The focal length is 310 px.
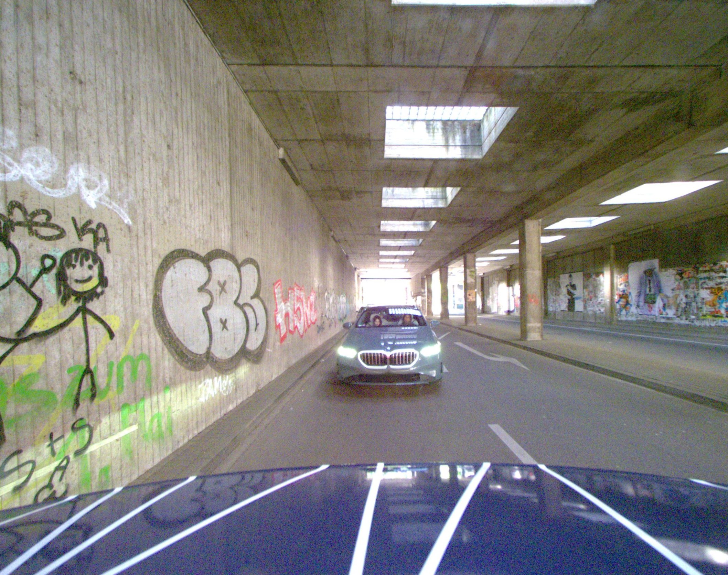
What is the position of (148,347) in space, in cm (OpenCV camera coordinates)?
(-197, 56, 297)

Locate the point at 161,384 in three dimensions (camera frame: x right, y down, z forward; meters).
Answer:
(-1.98, 0.96, 3.13)

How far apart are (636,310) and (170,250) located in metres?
20.2

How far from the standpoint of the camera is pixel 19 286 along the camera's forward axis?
1980mm

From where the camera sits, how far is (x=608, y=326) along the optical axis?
652 inches

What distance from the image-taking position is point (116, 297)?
2674 millimetres

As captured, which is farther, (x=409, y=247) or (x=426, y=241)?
(x=409, y=247)

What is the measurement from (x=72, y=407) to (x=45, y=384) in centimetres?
26

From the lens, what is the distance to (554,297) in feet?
75.7

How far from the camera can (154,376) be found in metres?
3.05

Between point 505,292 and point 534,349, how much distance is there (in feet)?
83.0

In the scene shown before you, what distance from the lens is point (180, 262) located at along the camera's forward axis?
353cm

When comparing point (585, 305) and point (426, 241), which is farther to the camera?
point (585, 305)

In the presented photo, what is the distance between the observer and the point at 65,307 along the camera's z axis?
7.30ft

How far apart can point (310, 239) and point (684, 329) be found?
53.4 feet

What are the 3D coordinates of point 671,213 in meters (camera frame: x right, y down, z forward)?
(12.27, -2.93, 12.03)

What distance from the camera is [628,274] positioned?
1596 centimetres

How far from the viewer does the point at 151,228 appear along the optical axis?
10.3 feet

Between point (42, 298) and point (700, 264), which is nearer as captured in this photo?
point (42, 298)

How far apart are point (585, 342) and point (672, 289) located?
265 inches

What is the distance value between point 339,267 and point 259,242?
471 inches

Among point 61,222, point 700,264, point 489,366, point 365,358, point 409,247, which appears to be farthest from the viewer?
point 409,247

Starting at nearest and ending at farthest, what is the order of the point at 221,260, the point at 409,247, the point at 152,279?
the point at 152,279 < the point at 221,260 < the point at 409,247
